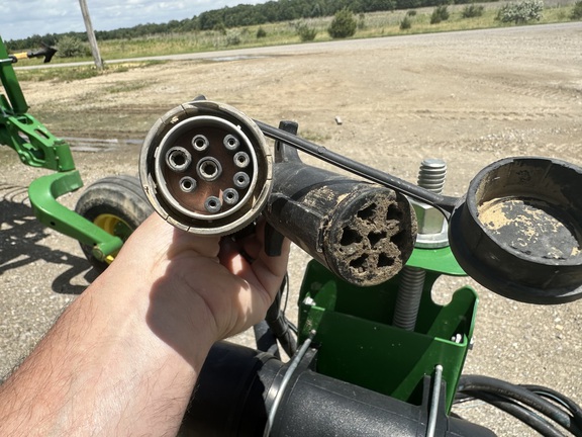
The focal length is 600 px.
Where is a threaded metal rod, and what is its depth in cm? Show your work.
Pixel: (416, 274)
Opposite edges: (404, 329), (434, 159)
Size in pixels = sqrt((434 - 404)^2 + (329 - 159)^2) = 173 px
True size ≈ 12.8 cm
Depth = focal length * true size / size in pixels = 600 * 12.8 / 173 = 44.4 cm
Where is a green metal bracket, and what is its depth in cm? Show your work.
Pixel: (380, 341)
Opposite edges: (299, 313), (467, 351)
Size in pixels = sqrt((467 - 299)^2 + (351 - 313)^2) = 172 px
True size ≈ 13.7 cm
Depth = focal length * true size / size in pixels = 600 * 13.7 / 172 = 47.8 cm
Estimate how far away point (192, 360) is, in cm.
36.1
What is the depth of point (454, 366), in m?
0.45
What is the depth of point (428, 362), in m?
0.45
